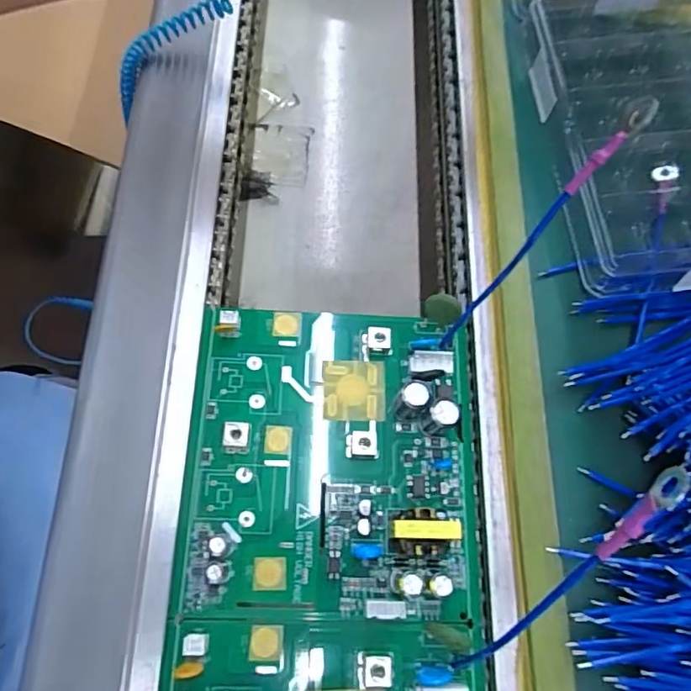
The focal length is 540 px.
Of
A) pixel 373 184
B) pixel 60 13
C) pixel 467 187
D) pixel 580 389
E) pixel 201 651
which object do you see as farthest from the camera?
pixel 373 184

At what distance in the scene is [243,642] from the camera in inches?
8.17

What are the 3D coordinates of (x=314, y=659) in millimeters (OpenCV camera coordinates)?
(-12, 120, 207)

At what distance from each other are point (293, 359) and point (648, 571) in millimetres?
164

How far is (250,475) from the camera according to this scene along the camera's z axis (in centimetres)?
22.9

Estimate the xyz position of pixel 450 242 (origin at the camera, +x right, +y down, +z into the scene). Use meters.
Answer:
(0.054, -0.053, 0.282)

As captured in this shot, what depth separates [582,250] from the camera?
263 millimetres

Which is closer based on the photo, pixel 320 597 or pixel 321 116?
pixel 320 597

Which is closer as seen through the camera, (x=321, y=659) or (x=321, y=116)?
(x=321, y=659)

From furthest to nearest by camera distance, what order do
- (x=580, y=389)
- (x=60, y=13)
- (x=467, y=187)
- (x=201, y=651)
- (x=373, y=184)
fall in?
1. (x=373, y=184)
2. (x=60, y=13)
3. (x=467, y=187)
4. (x=580, y=389)
5. (x=201, y=651)

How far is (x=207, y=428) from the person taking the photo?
23.4 centimetres

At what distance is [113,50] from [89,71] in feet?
0.083

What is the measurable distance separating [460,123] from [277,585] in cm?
25.3

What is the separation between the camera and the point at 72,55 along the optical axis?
1.157 ft

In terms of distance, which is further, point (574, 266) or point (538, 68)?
point (538, 68)

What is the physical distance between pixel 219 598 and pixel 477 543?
108mm

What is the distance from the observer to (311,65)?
44.2 cm

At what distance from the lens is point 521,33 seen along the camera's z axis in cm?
31.2

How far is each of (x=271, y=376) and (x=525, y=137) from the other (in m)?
0.185

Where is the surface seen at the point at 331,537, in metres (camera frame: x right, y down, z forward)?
(-0.006, 0.079, 0.223)

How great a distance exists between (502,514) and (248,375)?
12.4 centimetres

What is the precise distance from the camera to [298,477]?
9.05 inches

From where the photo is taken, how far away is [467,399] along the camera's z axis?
0.827ft
